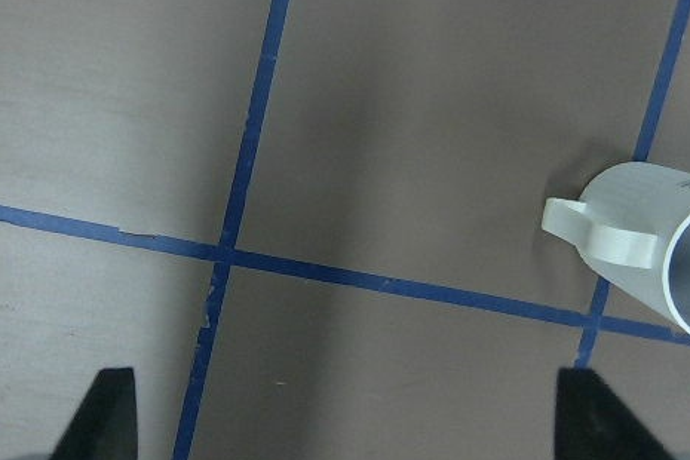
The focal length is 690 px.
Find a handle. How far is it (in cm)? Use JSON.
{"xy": [612, 245], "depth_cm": 34.5}
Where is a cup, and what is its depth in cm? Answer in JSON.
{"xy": [671, 235], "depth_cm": 33.6}
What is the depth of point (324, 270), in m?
0.414
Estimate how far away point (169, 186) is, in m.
0.398
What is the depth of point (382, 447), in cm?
43.4
